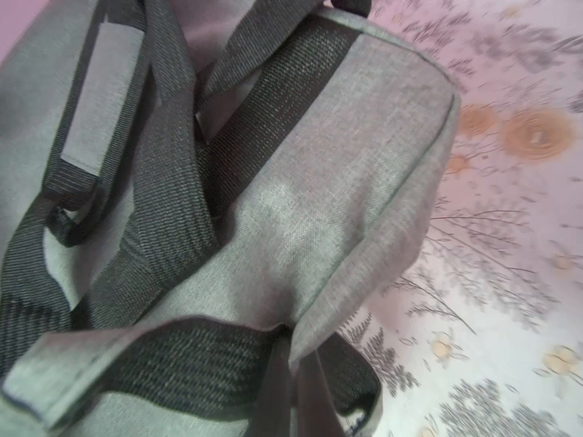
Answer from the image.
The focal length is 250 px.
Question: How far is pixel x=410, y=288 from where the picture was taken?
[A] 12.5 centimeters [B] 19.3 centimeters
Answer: [B]

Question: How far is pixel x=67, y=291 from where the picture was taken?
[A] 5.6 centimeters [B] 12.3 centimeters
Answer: [B]

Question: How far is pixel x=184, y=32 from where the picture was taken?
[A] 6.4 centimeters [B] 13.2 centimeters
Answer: [B]

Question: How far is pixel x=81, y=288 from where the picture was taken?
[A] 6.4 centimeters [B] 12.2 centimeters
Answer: [B]

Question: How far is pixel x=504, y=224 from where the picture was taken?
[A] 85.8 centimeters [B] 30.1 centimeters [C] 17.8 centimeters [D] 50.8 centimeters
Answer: [C]

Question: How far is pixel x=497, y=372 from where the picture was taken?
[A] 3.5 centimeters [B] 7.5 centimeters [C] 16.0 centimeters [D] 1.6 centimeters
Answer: [C]

